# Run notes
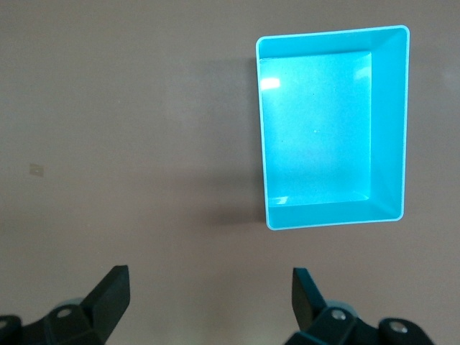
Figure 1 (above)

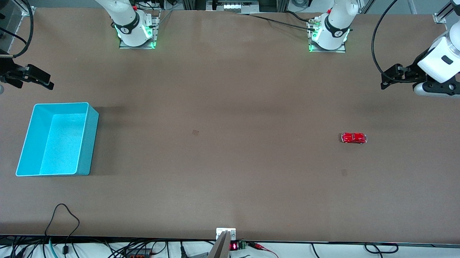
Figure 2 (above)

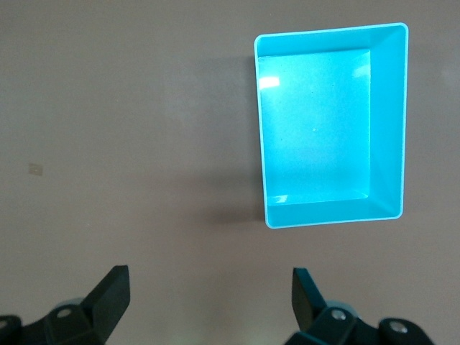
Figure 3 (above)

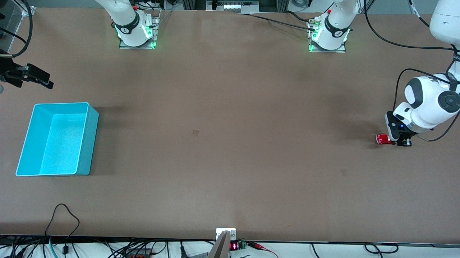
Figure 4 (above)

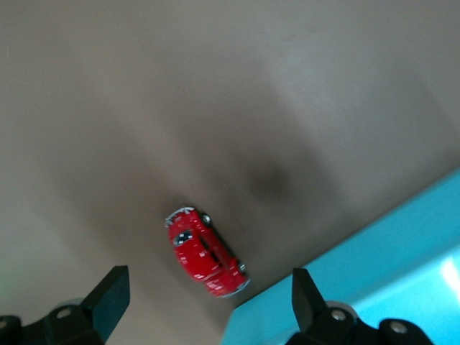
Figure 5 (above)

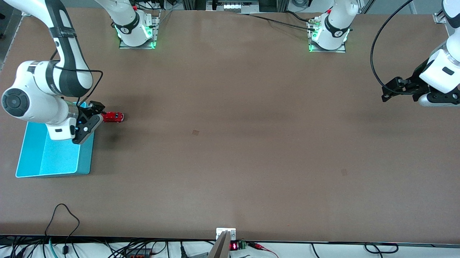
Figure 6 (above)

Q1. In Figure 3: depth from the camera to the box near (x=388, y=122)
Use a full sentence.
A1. The camera sees the box near (x=388, y=122) at a depth of 19.6 in.

